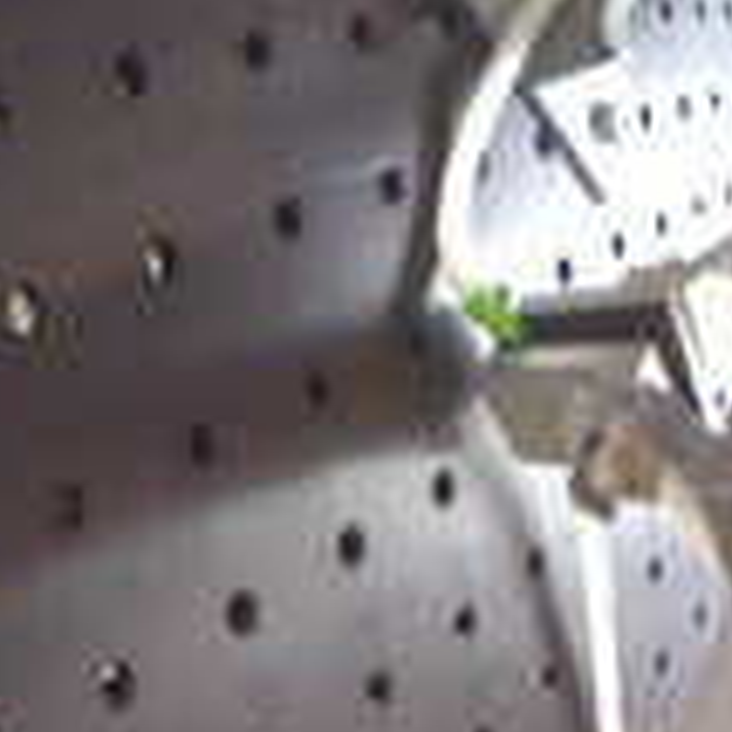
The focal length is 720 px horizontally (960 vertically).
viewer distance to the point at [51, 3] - 10.6 cm
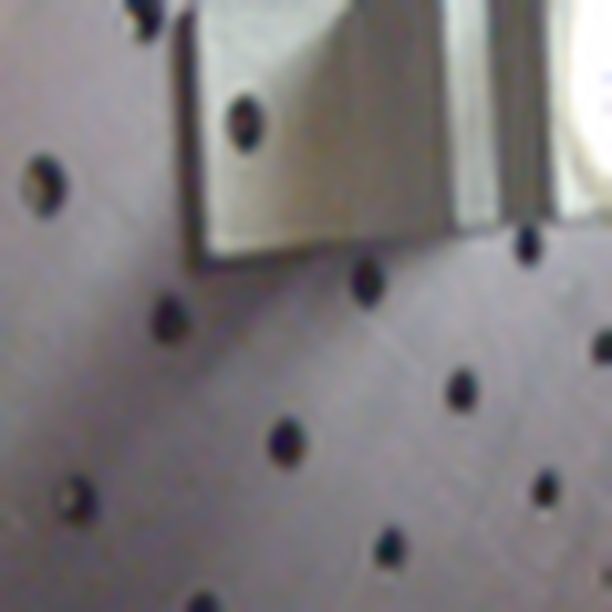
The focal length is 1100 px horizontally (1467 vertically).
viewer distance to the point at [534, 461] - 19.9 cm
